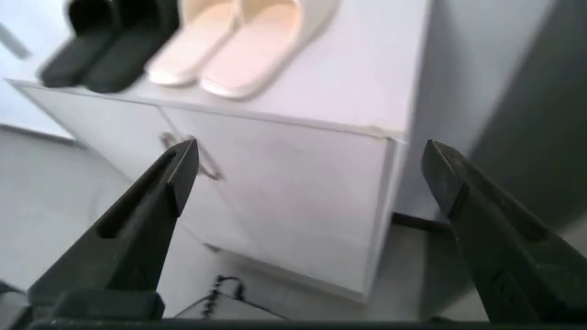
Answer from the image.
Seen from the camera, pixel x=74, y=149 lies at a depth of 1.35 m.
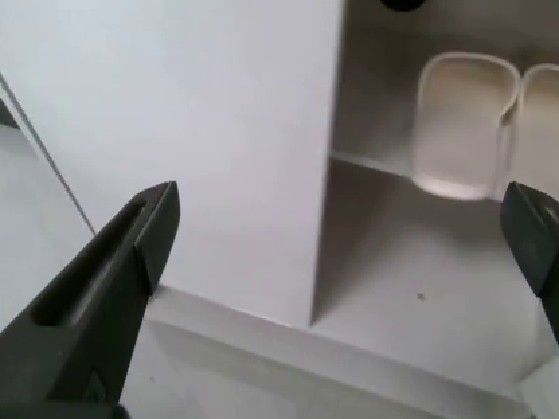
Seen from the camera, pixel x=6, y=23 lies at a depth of 0.34 m.
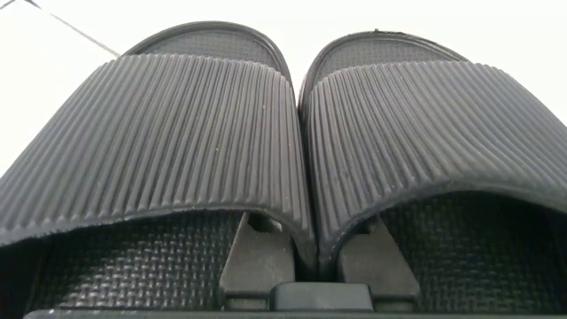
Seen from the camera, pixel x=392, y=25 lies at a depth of 0.30 m.
